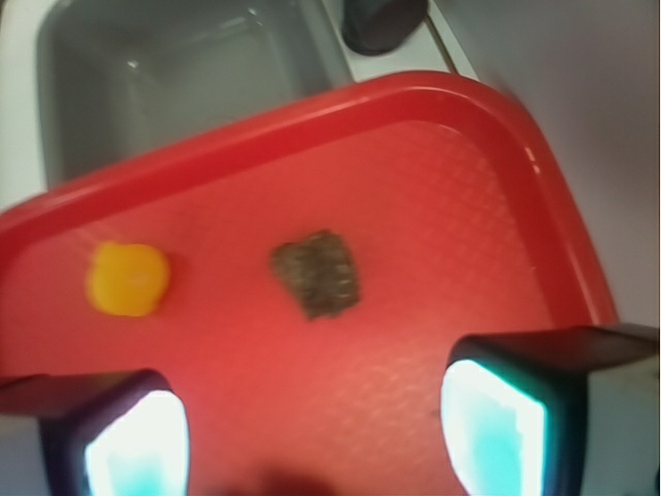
the spot at pixel (30, 267) camera range:
159mm.
lens-to-spot at pixel (80, 214) distance:
155mm.
distance from the spot at pixel (254, 383) to the spot at pixel (343, 309):
51mm.
distance between the spot at pixel (50, 208) and the spot at pixel (30, 267):
34mm.
